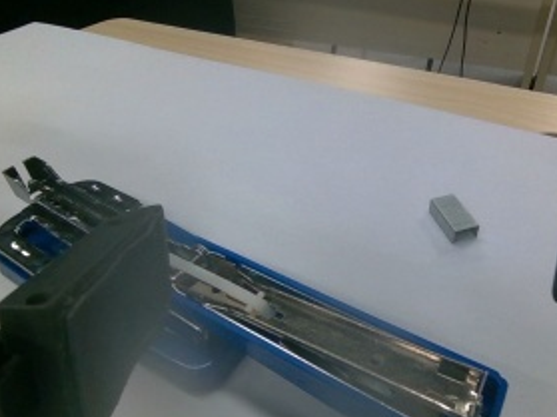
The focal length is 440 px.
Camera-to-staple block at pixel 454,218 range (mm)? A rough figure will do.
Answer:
approx. 192 mm
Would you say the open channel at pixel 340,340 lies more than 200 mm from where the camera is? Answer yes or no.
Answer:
no
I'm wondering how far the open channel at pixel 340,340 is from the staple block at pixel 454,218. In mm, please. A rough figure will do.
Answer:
approx. 99 mm
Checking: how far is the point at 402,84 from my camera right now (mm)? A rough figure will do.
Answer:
approx. 358 mm
